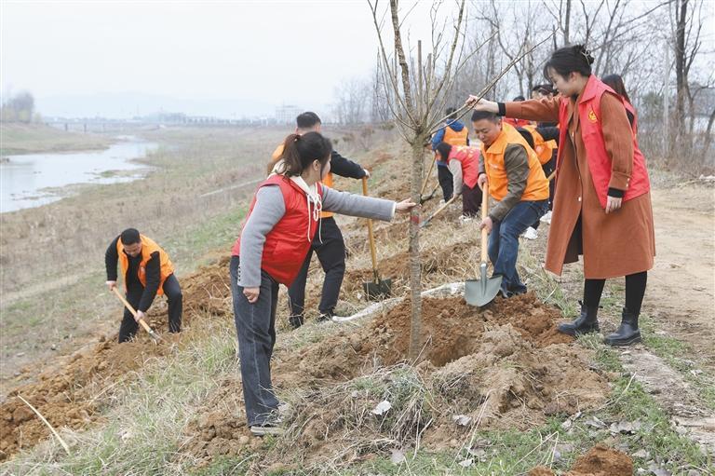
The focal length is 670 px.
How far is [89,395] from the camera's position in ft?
20.4

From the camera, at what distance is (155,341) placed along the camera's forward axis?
691cm

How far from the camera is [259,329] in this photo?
372 centimetres

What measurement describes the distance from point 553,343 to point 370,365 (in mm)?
1163

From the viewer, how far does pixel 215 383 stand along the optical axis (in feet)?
15.7

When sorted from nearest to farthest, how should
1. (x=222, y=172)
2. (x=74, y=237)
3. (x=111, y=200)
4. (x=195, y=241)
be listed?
(x=195, y=241) → (x=74, y=237) → (x=111, y=200) → (x=222, y=172)

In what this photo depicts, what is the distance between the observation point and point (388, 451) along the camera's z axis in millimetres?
3309

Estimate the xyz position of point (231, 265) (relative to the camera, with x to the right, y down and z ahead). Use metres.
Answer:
(-0.71, 0.15, 3.78)

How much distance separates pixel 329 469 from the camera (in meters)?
3.24

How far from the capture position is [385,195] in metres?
13.7

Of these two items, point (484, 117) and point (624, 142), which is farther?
point (484, 117)

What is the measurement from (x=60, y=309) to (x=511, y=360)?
398 inches

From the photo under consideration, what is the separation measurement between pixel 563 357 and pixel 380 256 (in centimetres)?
449

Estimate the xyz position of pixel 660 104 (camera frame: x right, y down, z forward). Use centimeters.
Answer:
(865, -380, 1911)

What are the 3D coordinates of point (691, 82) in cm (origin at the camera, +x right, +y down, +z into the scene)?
(1007, -469, 2020)

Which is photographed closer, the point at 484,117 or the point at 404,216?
the point at 484,117

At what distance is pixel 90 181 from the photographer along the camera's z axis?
3925cm

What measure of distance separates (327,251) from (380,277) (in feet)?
3.60

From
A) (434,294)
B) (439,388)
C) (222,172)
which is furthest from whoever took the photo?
(222,172)

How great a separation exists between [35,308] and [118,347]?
6.05 m

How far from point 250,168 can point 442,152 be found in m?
26.3

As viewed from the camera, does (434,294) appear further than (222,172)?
No

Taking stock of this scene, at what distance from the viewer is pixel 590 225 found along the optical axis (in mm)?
3887
